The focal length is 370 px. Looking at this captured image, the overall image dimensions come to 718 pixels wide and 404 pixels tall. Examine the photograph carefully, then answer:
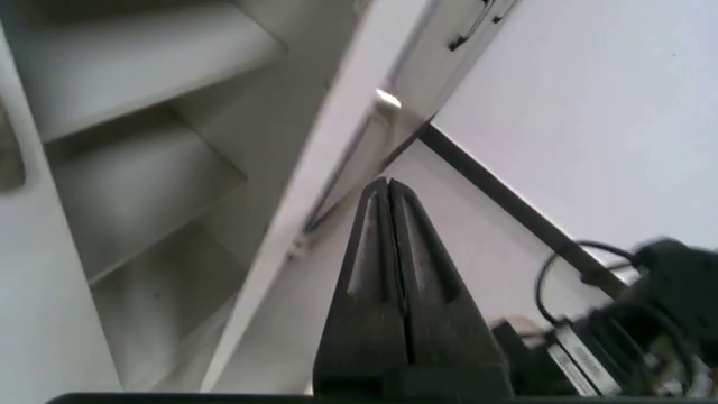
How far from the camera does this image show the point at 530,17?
1051 mm

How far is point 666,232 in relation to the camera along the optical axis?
1192 millimetres

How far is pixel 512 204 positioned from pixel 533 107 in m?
0.379

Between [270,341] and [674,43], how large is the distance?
1249mm

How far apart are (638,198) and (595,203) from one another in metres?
0.123

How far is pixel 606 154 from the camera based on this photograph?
1.153 meters

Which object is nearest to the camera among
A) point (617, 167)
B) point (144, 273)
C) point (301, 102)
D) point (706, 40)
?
point (301, 102)

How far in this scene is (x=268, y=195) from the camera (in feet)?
1.863

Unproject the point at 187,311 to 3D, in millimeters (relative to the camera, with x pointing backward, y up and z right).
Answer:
(-623, -181, -285)

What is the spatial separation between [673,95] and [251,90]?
1.152 metres

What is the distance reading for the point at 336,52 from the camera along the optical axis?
39.1 centimetres

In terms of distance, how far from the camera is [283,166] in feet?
1.700

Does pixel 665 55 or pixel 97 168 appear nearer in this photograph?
pixel 97 168

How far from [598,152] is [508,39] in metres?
0.459

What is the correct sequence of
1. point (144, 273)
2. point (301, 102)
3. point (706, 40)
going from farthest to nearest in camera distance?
point (706, 40), point (144, 273), point (301, 102)

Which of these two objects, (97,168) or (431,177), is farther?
(431,177)

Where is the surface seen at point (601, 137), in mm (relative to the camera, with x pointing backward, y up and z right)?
(-1134, 212, 773)

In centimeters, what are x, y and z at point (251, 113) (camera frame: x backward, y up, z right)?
(-49.2, 12.2, -13.9)

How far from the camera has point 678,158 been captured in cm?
106.9

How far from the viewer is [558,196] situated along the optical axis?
130.1 cm

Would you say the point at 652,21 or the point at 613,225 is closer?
the point at 652,21

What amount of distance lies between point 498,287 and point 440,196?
354 mm

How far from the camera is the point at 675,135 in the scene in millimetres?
1042
